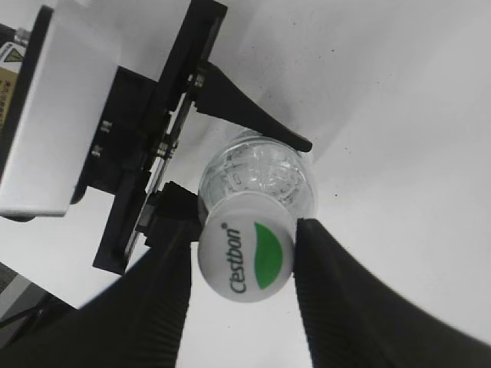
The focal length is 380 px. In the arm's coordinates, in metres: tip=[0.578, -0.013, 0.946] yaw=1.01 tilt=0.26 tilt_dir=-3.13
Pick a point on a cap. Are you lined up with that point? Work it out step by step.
Cap: pixel (247, 257)
Where the gripper would land: (243, 249)
Gap right in the image ≈ 0.002 m
Gap up in the image ≈ 0.001 m
Image right, in the arm's axes = (cos(yaw), sin(yaw)) = (cos(1.01), sin(1.01)) = (0.532, 0.847)
Image up, in the arm's axes = (-sin(yaw), cos(yaw)) = (-0.847, 0.532)
Move = gap right × image right + gap up × image up = 0.002 × (0.532, 0.847) + 0.001 × (-0.847, 0.532) = (0.000, 0.002) m
Target = tip + move = (0.578, -0.013) + (0.000, 0.002) = (0.578, -0.011) m
Distance to move = √(0.000² + 0.002²) = 0.002 m
Lined up (within 0.02 m)? 0.002 < 0.02, so yes
